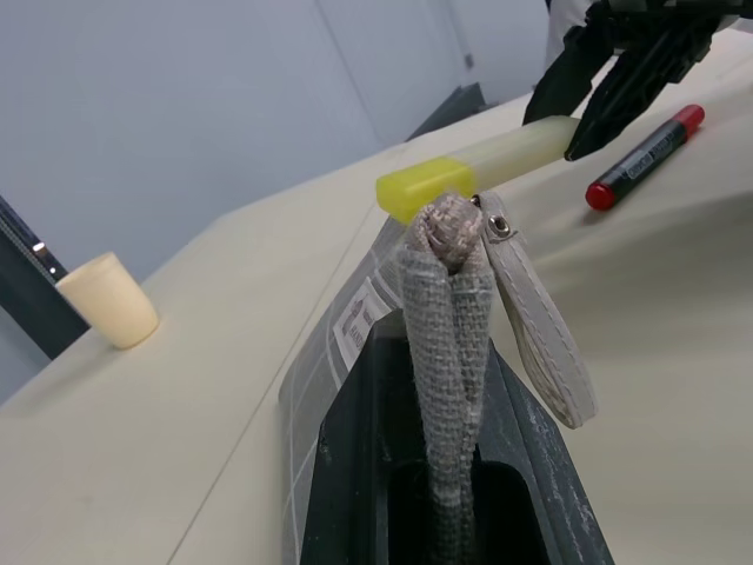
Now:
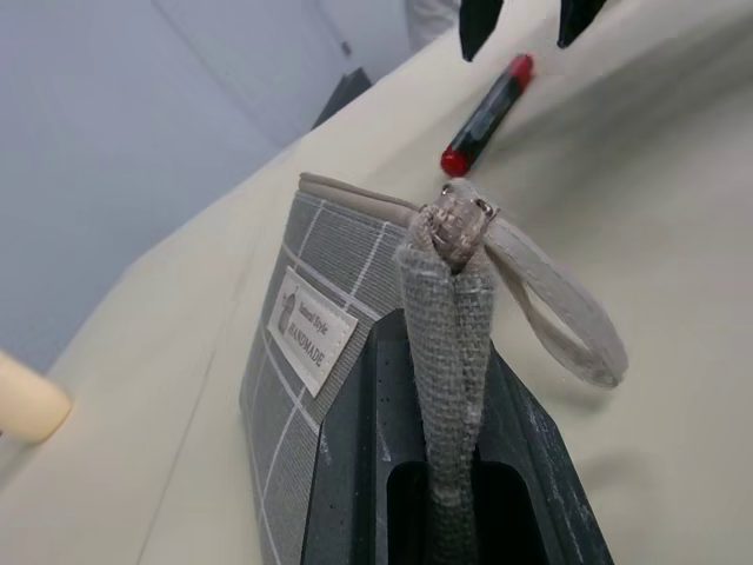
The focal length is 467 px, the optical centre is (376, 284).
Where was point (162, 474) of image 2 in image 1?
[250, 408]
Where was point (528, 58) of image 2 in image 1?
[700, 110]
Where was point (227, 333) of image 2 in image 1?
[328, 298]
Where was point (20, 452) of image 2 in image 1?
[103, 352]
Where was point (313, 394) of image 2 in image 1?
hidden
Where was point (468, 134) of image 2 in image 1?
[624, 171]
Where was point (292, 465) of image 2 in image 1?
hidden
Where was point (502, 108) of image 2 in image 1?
[663, 153]
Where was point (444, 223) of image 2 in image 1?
moved
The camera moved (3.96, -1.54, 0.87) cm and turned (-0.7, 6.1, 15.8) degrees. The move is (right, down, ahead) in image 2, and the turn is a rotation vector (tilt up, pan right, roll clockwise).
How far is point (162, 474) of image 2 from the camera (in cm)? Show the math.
Match in image 1: (250, 408)
Lens distortion: small
Corrected for the turn = (250, 408) rotated by (0.7, -6.1, -15.8) degrees = (236, 443)
Parallax in x = 236 − 162 = 74 px
Pixels from centre = 236 − 376 = -140 px
Depth = (focal length × move right − pixels from centre × move ahead) ÷ parallax = (467 × 3.96 − (-140) × 0.87) ÷ 74 = (1849.32 − (-121.8)) ÷ 74 = 1971.12 ÷ 74 = 26.6 cm
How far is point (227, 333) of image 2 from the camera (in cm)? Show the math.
Match in image 1: (328, 298)
Lens distortion: small
Corrected for the turn = (328, 298) rotated by (0.7, -6.1, -15.8) degrees = (283, 312)
Parallax in x = 283 − 227 = 56 px
Pixels from centre = 283 − 376 = -93 px
Depth = (focal length × move right − pixels from centre × move ahead) ÷ parallax = (467 × 3.96 − (-93) × 0.87) ÷ 56 = (1849.32 − (-80.91)) ÷ 56 = 1930.23 ÷ 56 = 34.5 cm
